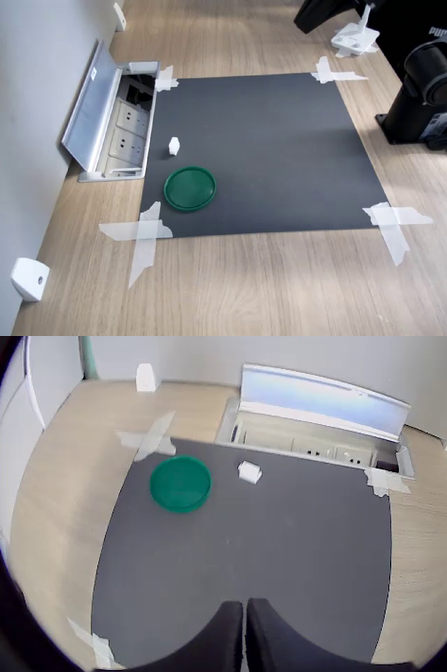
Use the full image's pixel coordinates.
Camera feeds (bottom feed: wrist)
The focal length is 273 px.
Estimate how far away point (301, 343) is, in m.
0.360
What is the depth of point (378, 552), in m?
0.307
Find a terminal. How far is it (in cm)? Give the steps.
Location: (249, 473)
Endpoints: (238, 468), (260, 476)
Apparent span = sqrt((260 - 238)^2 + (476 - 468)^2) = 23 px
Physical span: about 3.1 cm
Depth = focal length * physical span / apparent span = 273 * 3.1 / 23 = 36.8 cm
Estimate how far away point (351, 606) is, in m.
0.262
